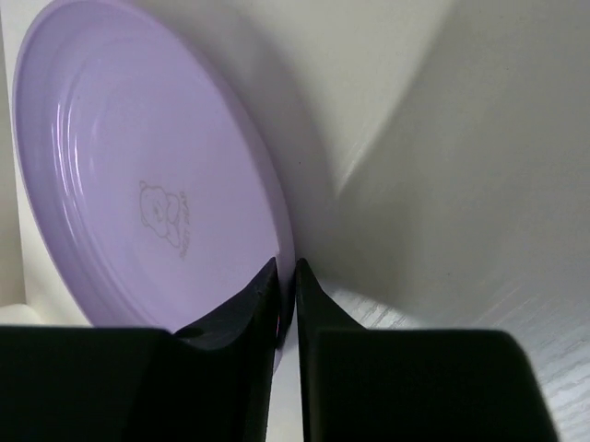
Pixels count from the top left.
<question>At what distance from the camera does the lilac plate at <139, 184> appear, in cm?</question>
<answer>18.6</answer>
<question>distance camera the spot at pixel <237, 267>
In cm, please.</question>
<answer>16.4</answer>
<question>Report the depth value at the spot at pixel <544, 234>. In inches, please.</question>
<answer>3.8</answer>
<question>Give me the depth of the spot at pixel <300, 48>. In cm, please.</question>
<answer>12.0</answer>
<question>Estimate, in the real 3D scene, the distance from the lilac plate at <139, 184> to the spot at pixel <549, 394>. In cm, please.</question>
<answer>19.1</answer>
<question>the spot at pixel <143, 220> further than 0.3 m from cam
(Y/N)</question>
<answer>N</answer>
